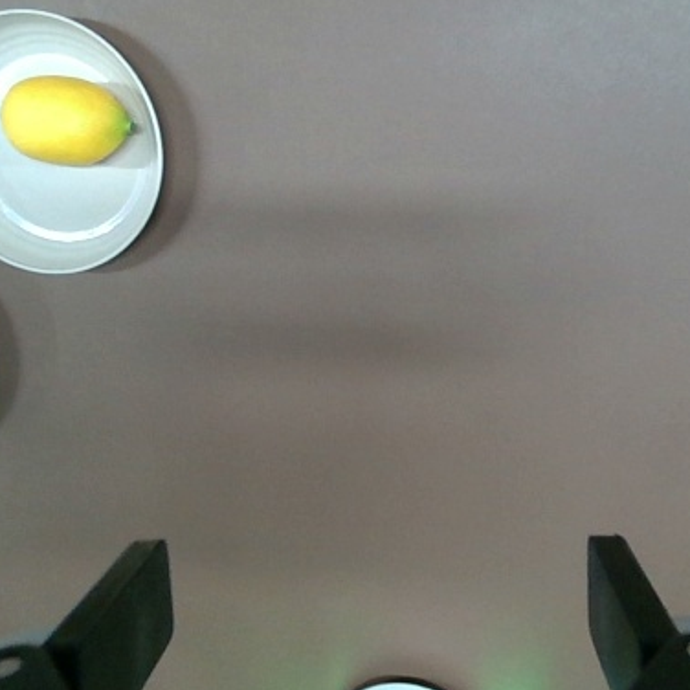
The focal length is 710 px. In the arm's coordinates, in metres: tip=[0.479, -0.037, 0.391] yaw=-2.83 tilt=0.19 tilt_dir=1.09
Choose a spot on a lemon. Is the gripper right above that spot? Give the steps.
Lemon: at (66, 120)
Spot straight below the gripper: (477, 241)
Gap right in the image ≈ -0.284 m
Gap up in the image ≈ 0.095 m
Image right, in the arm's axes = (cos(yaw), sin(yaw)) = (cos(-2.83), sin(-2.83)) = (-0.952, -0.307)
Image up, in the arm's axes = (-sin(yaw), cos(yaw)) = (0.307, -0.952)
Move = gap right × image right + gap up × image up = -0.284 × (-0.952, -0.307) + 0.095 × (0.307, -0.952) = (0.300, -0.003) m
Goal = tip + move = (0.479, -0.037) + (0.300, -0.003) = (0.779, -0.040) m
Length of the move = √(0.300² + (-0.003)²) = 0.300 m
Lined up (within 0.02 m)? 0.300 ≥ 0.02, so no
